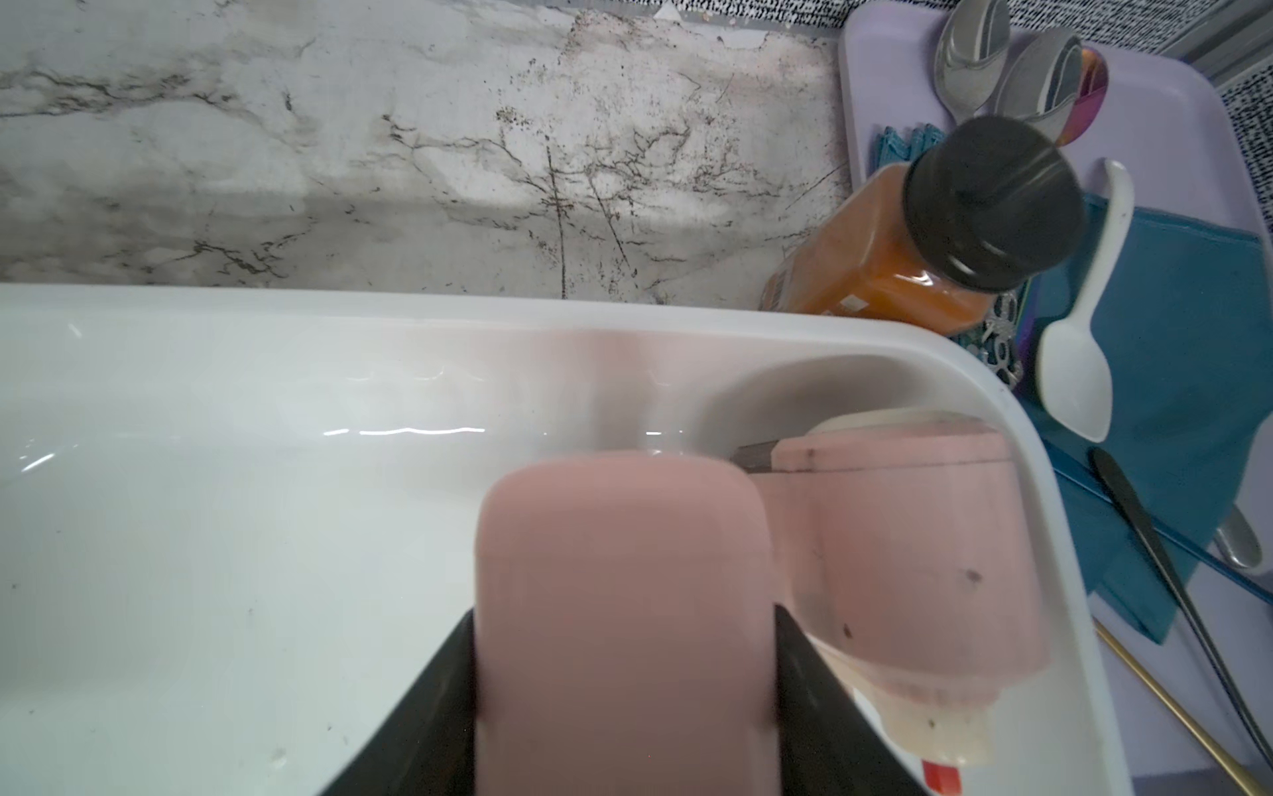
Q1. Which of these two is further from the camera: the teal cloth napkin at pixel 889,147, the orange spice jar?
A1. the teal cloth napkin

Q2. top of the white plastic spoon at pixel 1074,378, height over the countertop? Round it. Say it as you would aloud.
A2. two centimetres

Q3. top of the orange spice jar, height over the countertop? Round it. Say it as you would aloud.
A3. eleven centimetres

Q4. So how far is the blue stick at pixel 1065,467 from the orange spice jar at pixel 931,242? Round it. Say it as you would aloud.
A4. eighteen centimetres

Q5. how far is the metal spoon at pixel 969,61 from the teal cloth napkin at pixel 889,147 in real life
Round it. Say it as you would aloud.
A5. seven centimetres

